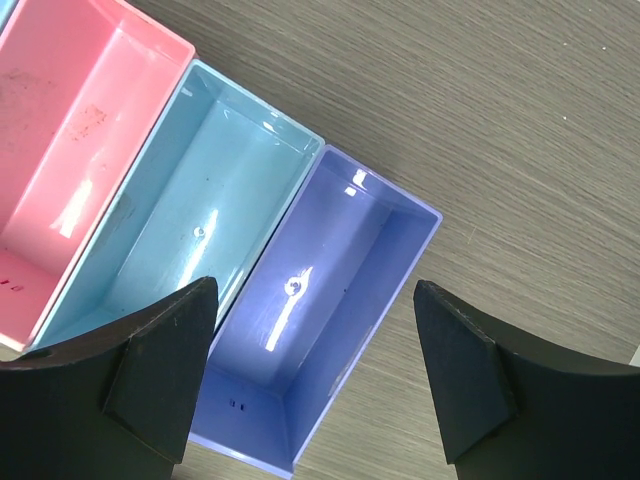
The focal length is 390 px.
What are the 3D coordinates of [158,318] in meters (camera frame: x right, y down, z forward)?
(-0.041, 0.020, 0.099)

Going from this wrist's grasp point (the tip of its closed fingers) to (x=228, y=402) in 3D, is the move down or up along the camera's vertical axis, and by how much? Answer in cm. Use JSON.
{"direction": "down", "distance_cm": 8.3}

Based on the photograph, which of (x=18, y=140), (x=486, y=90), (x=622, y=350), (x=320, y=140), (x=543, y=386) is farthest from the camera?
(x=622, y=350)

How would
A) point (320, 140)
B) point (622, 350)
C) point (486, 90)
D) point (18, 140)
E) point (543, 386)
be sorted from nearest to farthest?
point (543, 386) < point (320, 140) < point (18, 140) < point (486, 90) < point (622, 350)

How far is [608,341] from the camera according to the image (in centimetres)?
31.4

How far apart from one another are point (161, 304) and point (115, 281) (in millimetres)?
172

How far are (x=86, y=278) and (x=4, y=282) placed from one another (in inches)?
2.23

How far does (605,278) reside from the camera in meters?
0.306

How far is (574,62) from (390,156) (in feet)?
0.499

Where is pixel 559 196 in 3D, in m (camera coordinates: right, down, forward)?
(0.179, -0.032, 0.292)

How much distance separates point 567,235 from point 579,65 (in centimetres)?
12.4

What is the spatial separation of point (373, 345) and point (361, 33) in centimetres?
21.8

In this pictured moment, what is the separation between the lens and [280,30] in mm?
253

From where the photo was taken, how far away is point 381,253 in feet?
0.832

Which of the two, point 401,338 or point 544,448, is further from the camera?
point 401,338

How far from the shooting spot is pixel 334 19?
0.841 ft

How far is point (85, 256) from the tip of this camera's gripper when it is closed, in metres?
0.118

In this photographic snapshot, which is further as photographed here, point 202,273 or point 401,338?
point 401,338

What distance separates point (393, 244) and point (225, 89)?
13.1cm

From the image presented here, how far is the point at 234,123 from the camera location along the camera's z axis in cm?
25.3

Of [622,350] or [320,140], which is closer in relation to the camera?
[320,140]

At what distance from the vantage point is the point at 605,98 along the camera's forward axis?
0.938 ft

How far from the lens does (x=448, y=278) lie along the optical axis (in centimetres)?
28.9

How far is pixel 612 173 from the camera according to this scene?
0.967ft

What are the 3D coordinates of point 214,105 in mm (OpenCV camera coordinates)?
(-68, -86, 249)

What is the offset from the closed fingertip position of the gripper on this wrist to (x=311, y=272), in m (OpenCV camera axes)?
(-0.004, 0.005, 0.124)

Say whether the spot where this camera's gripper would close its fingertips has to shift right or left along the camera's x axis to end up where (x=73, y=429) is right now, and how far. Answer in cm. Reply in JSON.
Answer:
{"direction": "left", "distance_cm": 3.8}
